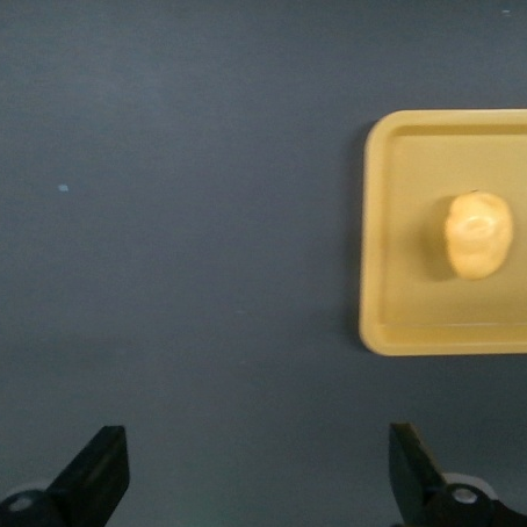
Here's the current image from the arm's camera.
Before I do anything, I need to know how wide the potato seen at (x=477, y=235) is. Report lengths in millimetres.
The potato seen at (x=477, y=235): about 69mm.
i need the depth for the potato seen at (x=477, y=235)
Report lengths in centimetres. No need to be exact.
45cm from the camera.
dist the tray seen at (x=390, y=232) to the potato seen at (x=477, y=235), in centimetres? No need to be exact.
Around 9cm.
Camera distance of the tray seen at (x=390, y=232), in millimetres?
About 496mm from the camera.
